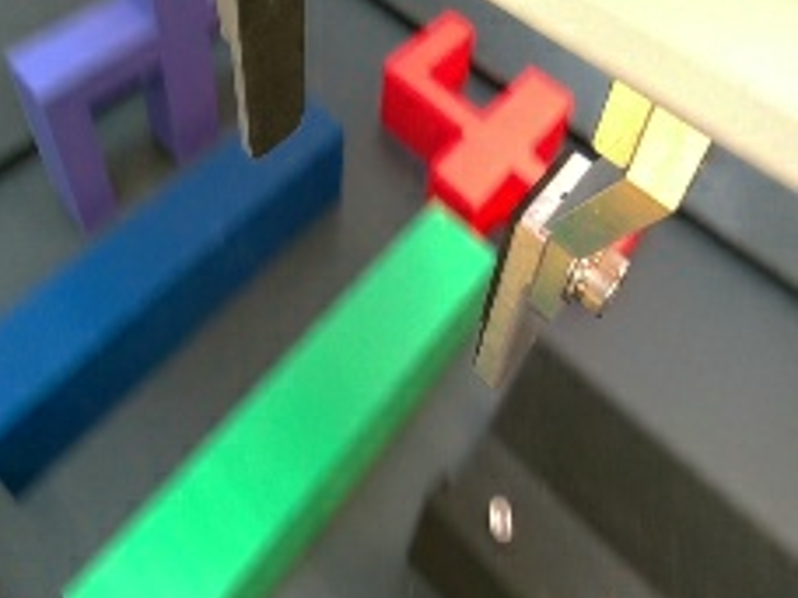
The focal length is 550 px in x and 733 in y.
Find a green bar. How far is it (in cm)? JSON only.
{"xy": [180, 582], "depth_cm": 18.2}
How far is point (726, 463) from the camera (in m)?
0.253
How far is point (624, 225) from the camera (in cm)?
10.2
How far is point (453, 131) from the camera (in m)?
0.310
